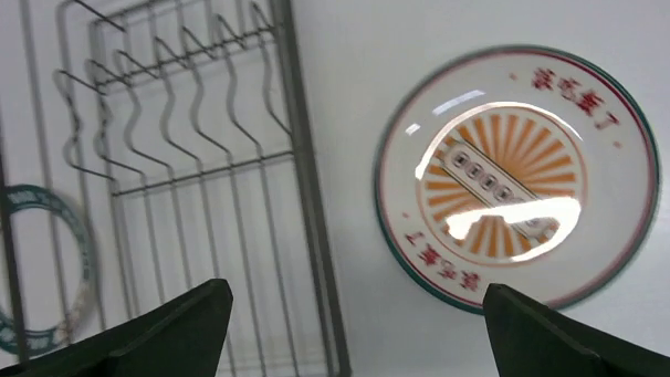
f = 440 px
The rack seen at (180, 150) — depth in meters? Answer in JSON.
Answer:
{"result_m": 0.413}
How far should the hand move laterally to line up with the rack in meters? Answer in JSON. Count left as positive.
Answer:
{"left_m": 0.167}
